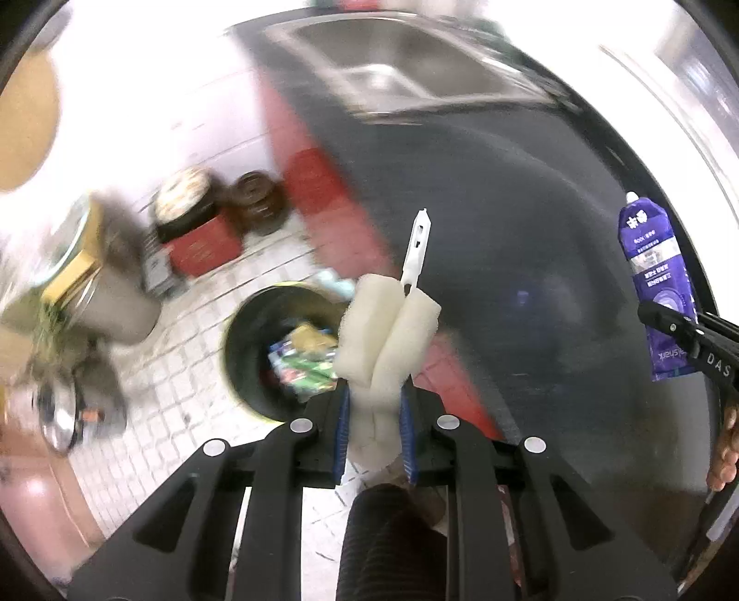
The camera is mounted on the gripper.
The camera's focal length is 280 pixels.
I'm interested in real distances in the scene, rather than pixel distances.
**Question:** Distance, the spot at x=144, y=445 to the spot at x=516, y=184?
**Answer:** 130.4 cm.

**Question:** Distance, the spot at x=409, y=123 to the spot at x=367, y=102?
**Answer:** 5.4 cm.

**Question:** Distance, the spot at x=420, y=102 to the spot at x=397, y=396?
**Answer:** 32.6 cm.

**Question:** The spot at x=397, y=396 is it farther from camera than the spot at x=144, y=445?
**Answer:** No.

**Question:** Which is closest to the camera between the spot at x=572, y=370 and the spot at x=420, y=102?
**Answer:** The spot at x=572, y=370.

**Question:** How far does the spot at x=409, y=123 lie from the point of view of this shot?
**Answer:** 26.5 cm.

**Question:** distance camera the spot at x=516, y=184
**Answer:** 25.4 cm.

